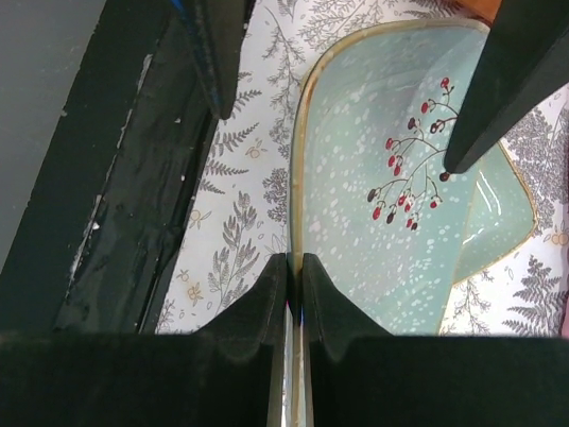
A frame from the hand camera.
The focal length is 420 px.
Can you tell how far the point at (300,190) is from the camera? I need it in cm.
12.6 cm.
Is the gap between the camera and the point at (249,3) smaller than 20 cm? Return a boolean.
False
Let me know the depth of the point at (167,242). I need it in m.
About 0.352 m.
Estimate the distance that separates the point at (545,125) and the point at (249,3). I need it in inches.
11.7 in
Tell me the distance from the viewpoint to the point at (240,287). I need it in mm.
Depth: 348 mm.
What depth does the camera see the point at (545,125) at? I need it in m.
I'd say 0.376 m.
